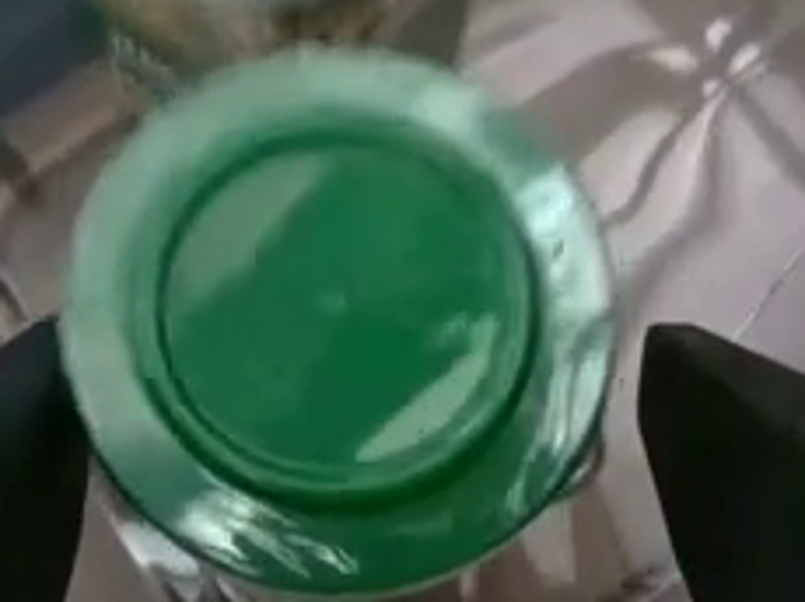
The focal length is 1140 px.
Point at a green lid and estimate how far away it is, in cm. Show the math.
Pixel: (334, 327)
Edge pixels: (137, 138), (533, 509)
Size in pixels = sqrt((533 - 137)^2 + (509 - 138)^2) = 543 px
Actual size ≈ 4.4 cm
Distance = focal length * actual size / size in pixels = 1140 * 4.4 / 543 = 9.2 cm
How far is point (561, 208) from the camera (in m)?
0.092
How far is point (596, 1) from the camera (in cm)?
22.5
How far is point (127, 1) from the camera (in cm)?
12.4
